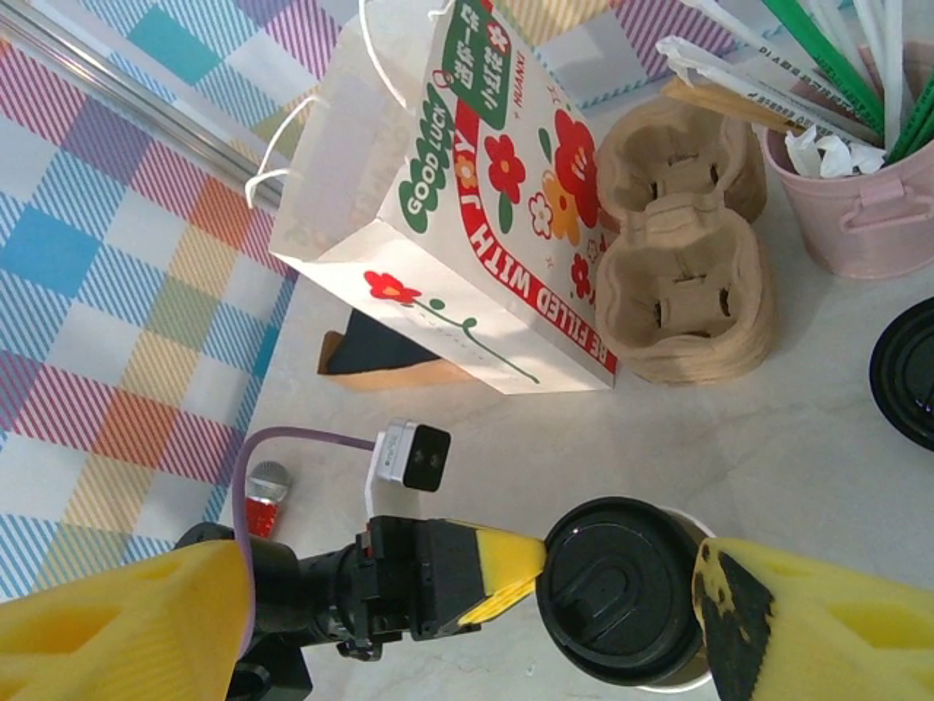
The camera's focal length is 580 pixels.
1. Does moving the black lid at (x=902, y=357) to the image centre require decreasing its x-coordinate?
Yes.
2. If you cut the picture in two and binned the half with the pink cup, which half, right or left, did you bin?
Right.
3. Going from the top of the image toward the bottom, which do you get to later: the black lid or the pink cup?
The black lid.
